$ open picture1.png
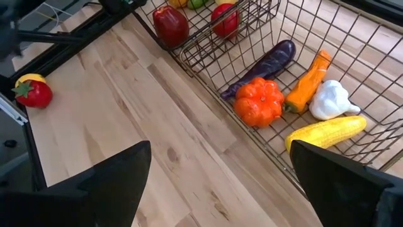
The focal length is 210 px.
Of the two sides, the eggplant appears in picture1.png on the right.
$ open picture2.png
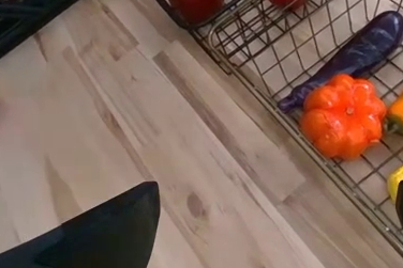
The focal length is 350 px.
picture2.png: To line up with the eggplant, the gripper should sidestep right.
